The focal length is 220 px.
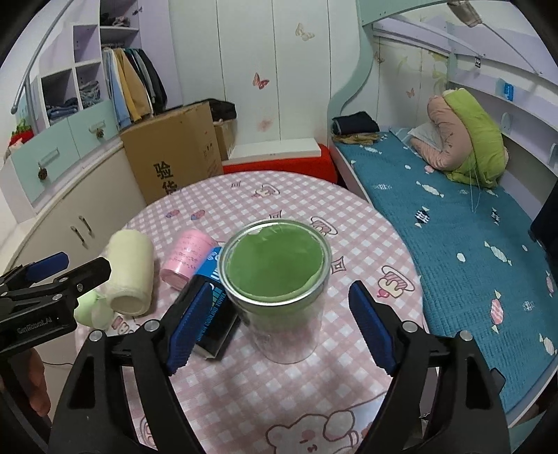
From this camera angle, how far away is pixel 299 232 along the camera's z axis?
0.469 feet

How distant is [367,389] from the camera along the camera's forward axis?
5.98 inches

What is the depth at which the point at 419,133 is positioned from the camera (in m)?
1.161

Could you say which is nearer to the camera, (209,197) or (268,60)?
(209,197)

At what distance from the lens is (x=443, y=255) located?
580 millimetres

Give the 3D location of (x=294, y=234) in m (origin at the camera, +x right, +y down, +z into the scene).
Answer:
(0.011, 0.005, 0.144)

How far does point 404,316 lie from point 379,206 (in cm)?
71.3

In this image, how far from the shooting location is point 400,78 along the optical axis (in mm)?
1201

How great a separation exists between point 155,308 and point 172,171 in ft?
3.100

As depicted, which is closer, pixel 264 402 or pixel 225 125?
pixel 264 402

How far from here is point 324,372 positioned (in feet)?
0.573

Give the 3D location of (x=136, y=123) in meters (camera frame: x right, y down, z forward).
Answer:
(-0.846, -0.614, 0.962)

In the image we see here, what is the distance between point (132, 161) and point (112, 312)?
103.0cm

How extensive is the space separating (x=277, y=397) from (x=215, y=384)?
0.064m

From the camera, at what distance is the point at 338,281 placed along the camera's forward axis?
0.851ft

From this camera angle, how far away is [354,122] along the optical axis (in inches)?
50.88

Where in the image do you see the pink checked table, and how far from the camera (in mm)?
[279, 395], 161 mm

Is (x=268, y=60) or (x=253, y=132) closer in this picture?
(x=268, y=60)
